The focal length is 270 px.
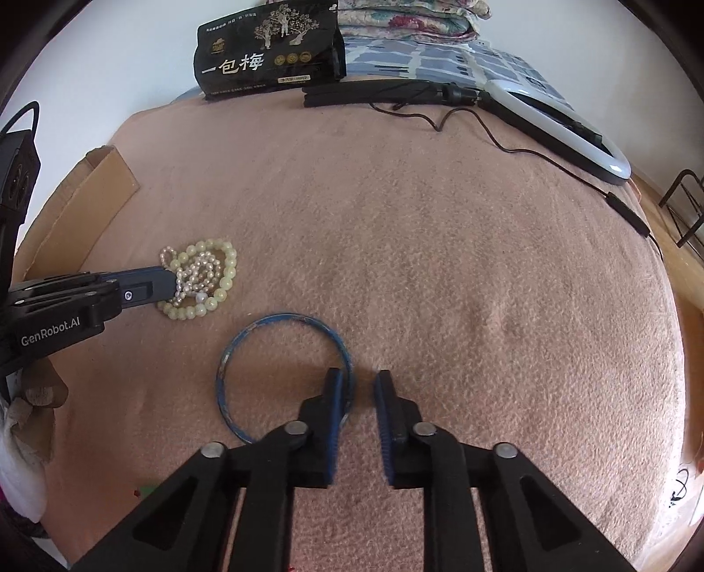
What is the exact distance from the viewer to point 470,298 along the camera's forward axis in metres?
0.14

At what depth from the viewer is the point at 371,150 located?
20.0 centimetres

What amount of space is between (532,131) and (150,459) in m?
0.45

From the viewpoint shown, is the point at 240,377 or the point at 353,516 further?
the point at 240,377

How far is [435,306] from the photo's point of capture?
0.14 metres

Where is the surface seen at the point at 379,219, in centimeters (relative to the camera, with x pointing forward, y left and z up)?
(16.3, -1.6, 5.4)

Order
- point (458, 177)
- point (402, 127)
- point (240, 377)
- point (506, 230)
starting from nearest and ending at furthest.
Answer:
point (240, 377) < point (506, 230) < point (458, 177) < point (402, 127)

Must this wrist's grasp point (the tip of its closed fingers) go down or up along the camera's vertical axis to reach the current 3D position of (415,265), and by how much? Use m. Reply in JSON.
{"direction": "up", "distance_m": 0.059}

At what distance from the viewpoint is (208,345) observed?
13.2 cm

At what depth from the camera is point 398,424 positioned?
0.08 metres

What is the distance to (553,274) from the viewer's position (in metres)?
0.14

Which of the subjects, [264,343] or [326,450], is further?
[264,343]

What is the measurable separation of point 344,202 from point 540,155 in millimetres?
221

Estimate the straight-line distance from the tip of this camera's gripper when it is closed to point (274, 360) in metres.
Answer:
0.04

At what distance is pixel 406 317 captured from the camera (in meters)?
0.14

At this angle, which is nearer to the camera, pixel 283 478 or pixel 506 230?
pixel 283 478

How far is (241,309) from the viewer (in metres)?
0.14

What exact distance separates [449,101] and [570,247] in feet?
0.74

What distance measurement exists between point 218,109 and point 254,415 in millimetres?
407

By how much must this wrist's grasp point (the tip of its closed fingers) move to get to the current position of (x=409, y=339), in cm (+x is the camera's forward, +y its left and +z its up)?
(0.0, -2.6, 2.0)

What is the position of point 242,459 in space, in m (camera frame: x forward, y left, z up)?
(0.064, 0.032, -0.044)

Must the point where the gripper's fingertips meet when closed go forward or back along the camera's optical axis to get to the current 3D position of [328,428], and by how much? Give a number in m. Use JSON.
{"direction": "back", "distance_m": 0.051}

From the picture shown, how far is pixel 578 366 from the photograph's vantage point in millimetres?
114

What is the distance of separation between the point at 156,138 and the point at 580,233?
0.54m

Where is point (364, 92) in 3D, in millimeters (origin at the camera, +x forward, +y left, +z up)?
(235, -12, 240)

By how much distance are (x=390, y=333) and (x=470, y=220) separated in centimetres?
9.7

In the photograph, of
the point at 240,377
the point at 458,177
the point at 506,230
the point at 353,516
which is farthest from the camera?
the point at 458,177
